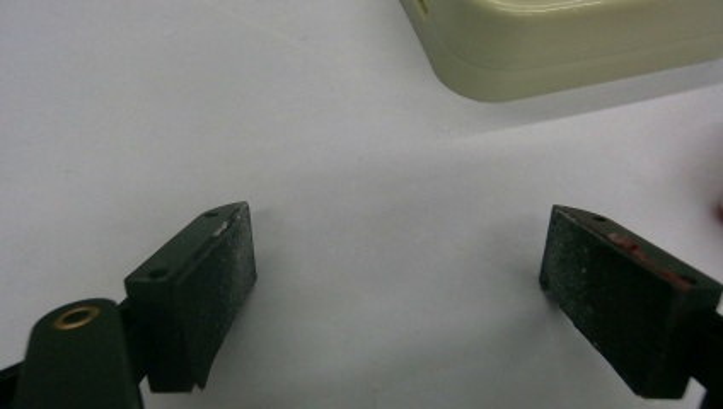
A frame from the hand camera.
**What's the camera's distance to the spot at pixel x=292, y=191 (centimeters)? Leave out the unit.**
11

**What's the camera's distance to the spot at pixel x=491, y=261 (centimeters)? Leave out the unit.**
10

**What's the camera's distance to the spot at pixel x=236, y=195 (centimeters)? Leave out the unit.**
11

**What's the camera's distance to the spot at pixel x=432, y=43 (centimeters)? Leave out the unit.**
13

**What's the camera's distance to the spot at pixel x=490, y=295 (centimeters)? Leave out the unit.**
10

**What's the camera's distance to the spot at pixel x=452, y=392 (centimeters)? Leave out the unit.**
9

